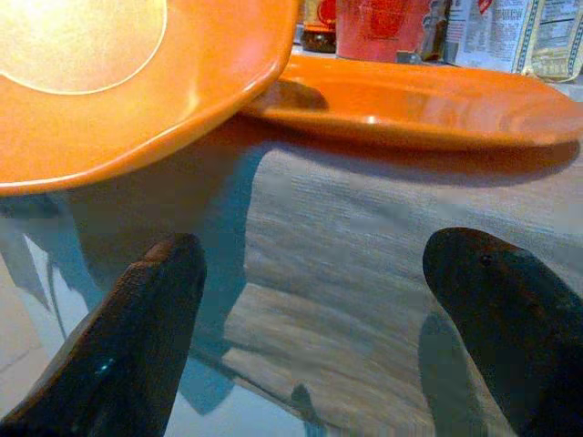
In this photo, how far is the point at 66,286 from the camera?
0.345 m

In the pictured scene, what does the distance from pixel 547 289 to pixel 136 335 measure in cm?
7.3

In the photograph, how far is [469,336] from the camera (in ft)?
0.278

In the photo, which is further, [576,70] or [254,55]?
[576,70]

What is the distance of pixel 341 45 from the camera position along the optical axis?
0.436m

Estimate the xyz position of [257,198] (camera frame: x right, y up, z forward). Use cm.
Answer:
(-1.4, 0.7, 15.7)

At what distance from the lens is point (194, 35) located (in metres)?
0.165

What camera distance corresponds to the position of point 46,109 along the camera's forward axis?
0.154 metres

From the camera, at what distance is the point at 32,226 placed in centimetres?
30.7

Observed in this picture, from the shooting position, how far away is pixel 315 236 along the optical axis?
0.152 meters

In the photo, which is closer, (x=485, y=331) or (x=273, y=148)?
(x=485, y=331)

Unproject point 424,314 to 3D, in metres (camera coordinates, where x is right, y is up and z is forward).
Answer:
(0.053, -0.039, 0.144)

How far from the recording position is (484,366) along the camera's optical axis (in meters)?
0.080

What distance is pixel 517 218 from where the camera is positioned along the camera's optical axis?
11.6 cm

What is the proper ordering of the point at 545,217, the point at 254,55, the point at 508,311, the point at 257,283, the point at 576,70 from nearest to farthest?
1. the point at 508,311
2. the point at 545,217
3. the point at 254,55
4. the point at 257,283
5. the point at 576,70

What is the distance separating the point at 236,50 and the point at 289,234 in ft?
0.259

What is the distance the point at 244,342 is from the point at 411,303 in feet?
0.372

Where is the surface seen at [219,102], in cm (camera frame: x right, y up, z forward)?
(-2.4, 4.0, 12.9)

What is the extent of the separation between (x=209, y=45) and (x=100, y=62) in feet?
0.173

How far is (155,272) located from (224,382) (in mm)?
239

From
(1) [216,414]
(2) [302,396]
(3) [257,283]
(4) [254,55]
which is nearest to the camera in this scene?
(4) [254,55]

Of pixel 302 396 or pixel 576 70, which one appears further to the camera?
pixel 576 70

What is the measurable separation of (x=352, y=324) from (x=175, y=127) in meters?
0.115
